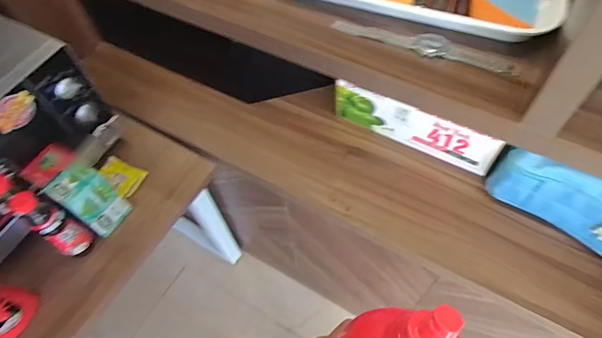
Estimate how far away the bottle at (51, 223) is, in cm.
72.0
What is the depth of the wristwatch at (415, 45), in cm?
47.3
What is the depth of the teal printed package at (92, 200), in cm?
76.0
